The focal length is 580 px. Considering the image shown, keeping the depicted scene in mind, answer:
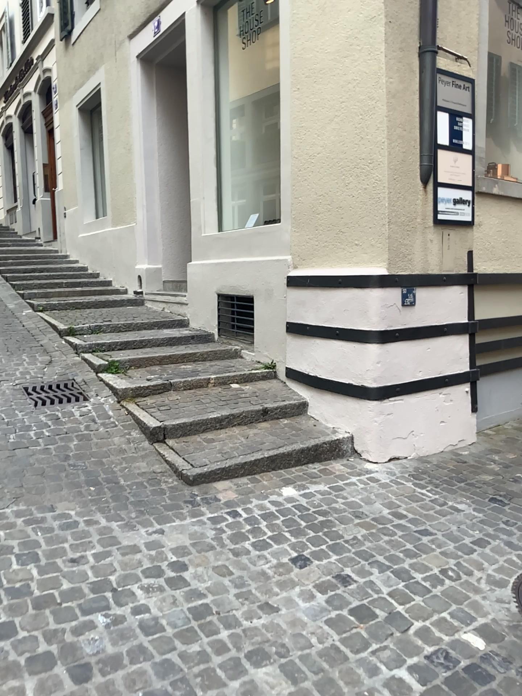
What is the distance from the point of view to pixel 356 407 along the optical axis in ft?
12.3

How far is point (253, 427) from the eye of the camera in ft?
12.5

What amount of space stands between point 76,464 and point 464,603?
6.78 feet

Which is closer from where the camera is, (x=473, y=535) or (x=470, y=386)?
(x=473, y=535)

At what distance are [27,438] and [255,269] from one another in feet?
7.58

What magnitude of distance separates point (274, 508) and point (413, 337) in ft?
5.06

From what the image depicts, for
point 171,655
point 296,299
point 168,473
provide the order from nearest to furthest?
1. point 171,655
2. point 168,473
3. point 296,299

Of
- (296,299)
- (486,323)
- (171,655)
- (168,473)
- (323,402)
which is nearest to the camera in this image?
(171,655)

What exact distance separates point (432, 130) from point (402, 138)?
33 centimetres

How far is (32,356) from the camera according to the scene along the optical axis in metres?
4.82

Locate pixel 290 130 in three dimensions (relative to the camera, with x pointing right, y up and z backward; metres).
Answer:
(0.24, 1.59, -4.39)

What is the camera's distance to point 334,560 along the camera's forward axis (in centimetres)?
254

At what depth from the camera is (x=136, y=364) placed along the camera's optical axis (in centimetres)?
468

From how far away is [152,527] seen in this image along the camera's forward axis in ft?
8.76

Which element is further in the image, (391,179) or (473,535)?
(391,179)

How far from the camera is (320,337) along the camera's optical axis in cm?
400

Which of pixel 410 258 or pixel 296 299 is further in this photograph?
pixel 296 299

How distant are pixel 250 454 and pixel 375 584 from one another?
128 centimetres

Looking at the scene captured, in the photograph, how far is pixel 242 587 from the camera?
2305 millimetres

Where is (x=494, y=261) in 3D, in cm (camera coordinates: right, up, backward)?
(185, 63, -455)

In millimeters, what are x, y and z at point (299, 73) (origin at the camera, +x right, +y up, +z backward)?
(287, 1956, -4230)

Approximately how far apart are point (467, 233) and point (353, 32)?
156 cm

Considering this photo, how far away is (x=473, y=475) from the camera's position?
3529 mm
